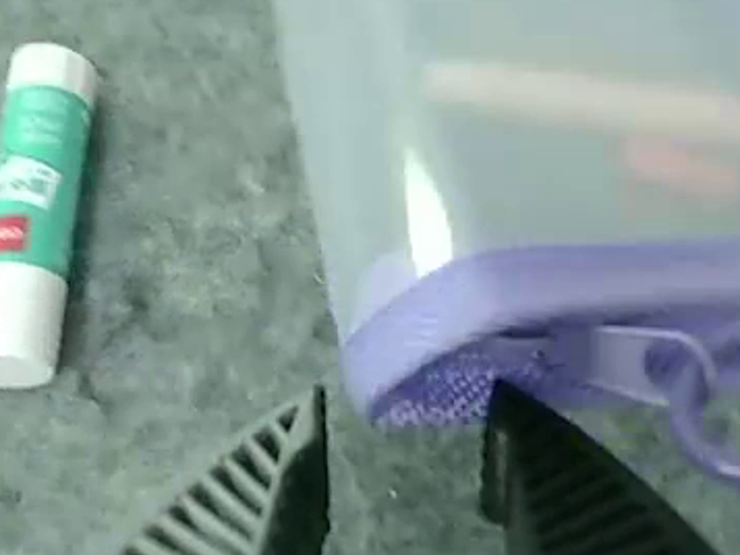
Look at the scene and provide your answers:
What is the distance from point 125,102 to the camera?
23.8cm

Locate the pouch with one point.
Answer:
[571, 19]

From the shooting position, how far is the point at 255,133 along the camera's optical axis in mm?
230

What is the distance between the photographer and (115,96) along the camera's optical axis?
0.240m

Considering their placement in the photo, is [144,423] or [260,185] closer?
[144,423]

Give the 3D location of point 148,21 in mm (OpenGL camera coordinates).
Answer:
(-59, 68, -250)

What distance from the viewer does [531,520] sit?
0.096 metres

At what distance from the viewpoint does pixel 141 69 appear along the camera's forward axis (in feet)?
0.797

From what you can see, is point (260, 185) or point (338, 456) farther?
point (260, 185)

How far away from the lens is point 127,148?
0.232 m

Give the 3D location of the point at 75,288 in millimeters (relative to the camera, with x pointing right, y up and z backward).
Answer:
(-67, -3, -215)

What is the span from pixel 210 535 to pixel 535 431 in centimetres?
4.0

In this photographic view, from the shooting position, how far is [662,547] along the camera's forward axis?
9.1 cm

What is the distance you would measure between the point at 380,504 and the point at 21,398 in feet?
0.266

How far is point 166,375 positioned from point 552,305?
0.117m

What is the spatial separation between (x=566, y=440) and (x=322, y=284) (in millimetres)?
105

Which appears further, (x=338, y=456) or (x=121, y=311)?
(x=121, y=311)

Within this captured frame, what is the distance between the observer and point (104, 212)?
0.224 m
